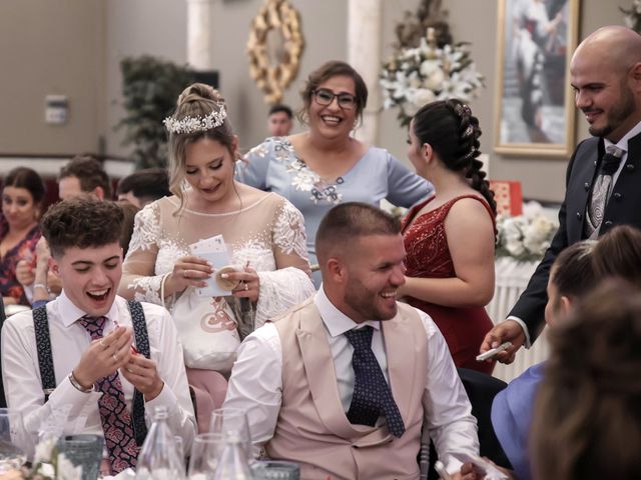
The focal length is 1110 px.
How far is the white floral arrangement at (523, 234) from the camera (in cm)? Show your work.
Edge pixels: (496, 226), (558, 226)
Real size ≈ 30.1 cm
Apparent size = 558 - 496 = 62 px
Distance from the camera = focal length · real size / apparent size = 1110 · 30.1 / 62 = 538.9 cm
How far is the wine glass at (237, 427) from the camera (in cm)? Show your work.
Edge pixels: (211, 416), (251, 446)
Real size ≈ 9.1 cm
Apparent size = √((251 - 211)² + (446 - 416)²) = 50 px
Distance from the camera = focal length · real size / apparent size = 1110 · 9.1 / 50 = 202.0 cm
